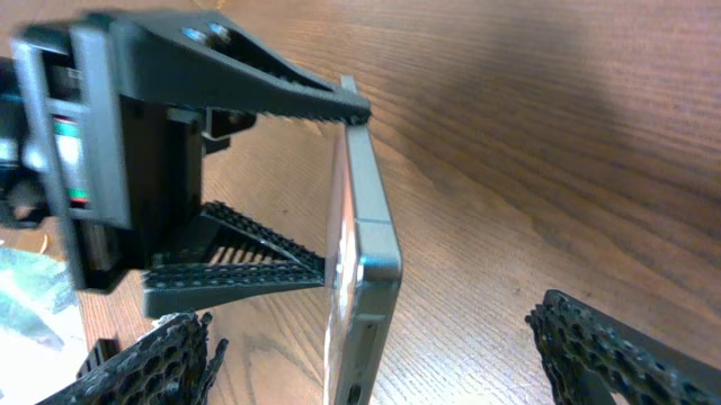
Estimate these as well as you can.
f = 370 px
Estimate the distance from the camera to the spot at pixel (85,26). In centimetres, please.
Depth: 9 cm.
Is the spot at pixel (491,73) less than 13 cm from the camera?
Nope.
Based on this photo, what's the distance between the spot at pixel (85,26) and the spot at pixel (491,73)? In centimetres, please.
Around 28 cm, point to point.
Compared with the spot at pixel (604,93), is the spot at pixel (205,137) closer to the camera?
Yep.
